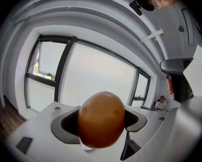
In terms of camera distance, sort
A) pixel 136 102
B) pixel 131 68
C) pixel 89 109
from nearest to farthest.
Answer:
pixel 89 109
pixel 131 68
pixel 136 102

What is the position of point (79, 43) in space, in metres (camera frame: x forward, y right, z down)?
(0.756, -0.402, -0.689)

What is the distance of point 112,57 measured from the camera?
3.228ft

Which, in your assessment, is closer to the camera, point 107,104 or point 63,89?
point 107,104

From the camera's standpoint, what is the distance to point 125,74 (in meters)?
1.136

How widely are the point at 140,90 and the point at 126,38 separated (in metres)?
1.493

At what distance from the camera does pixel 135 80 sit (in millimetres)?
1196

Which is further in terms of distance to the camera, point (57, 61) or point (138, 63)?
point (138, 63)

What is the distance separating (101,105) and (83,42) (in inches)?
40.83

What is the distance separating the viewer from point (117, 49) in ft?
2.603

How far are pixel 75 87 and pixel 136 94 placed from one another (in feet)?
5.272

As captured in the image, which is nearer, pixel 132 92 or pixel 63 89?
pixel 63 89

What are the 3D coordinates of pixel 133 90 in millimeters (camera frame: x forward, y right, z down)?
(1184, 877, 265)

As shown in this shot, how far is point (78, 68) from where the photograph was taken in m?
0.805

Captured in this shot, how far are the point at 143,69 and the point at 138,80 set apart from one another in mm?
343

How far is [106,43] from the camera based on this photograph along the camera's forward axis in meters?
0.723

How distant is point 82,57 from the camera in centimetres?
80.4

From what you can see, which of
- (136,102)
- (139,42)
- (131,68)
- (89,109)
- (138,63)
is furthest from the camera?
(136,102)

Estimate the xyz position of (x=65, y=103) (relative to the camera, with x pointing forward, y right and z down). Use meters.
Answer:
(0.767, -0.658, 0.422)

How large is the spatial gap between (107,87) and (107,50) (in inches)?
29.18

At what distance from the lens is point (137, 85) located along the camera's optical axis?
1.178 metres

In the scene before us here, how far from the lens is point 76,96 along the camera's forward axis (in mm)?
829

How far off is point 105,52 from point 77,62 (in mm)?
569
